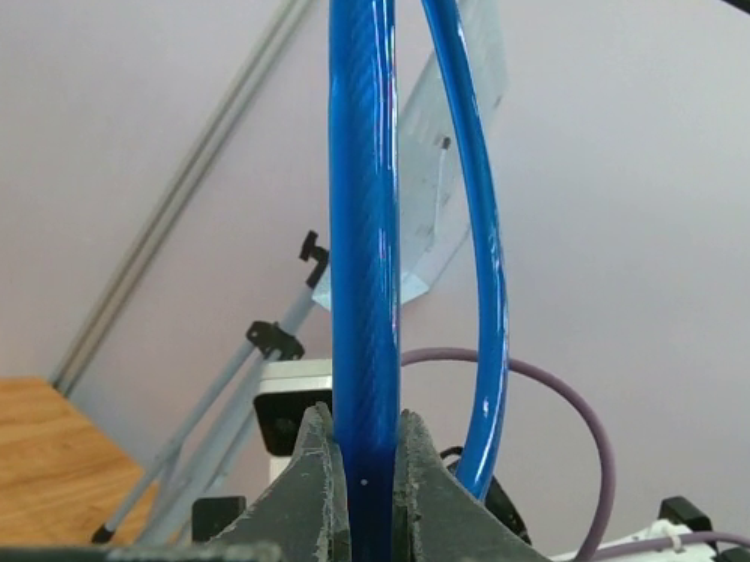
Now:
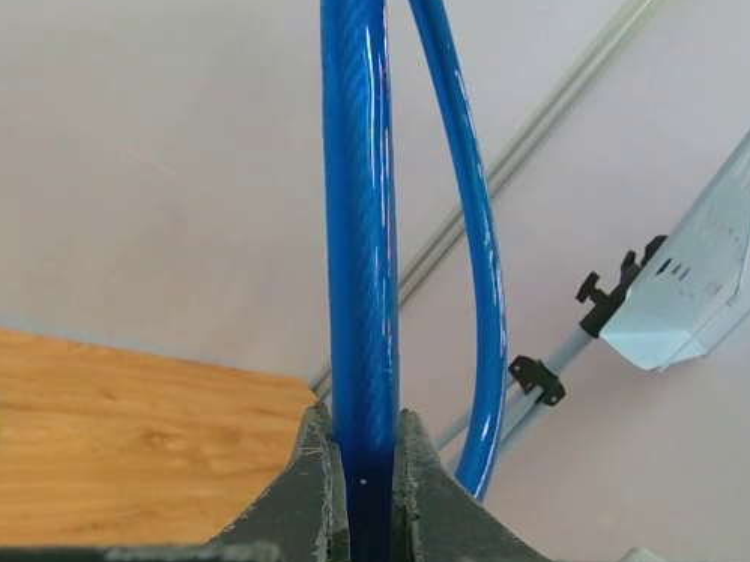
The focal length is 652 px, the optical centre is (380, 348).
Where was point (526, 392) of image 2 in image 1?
[266, 357]
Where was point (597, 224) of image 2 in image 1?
[318, 178]
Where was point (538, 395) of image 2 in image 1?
[278, 357]
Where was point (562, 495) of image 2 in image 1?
hidden
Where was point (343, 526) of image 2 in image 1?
on the gripper
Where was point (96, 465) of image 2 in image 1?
out of view
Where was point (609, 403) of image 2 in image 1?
hidden
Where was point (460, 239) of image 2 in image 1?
[187, 205]
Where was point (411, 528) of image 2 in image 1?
on the gripper
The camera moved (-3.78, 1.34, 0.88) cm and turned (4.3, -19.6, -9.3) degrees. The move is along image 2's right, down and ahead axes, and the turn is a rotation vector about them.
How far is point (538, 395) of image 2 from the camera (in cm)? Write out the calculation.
Match in image 1: (278, 357)
Lens distortion: small
Without the rotation = (278, 357) rotated by (-4.3, 19.6, 9.3) degrees = (498, 408)
Parallax in x = 498 − 538 = -40 px
Pixels from centre = 498 − 380 = 118 px
Depth = (focal length × move right − pixels from centre × move ahead) / parallax = (652 × (-3.78) − 118 × 0.88) / (-40) = (-2464.56 − 103.84) / (-40) = -2568.4 / (-40) = 64.2 cm
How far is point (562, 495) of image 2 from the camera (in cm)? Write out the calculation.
Match in image 1: hidden, so can't triangulate
Estimated depth ≈ 84.1 cm
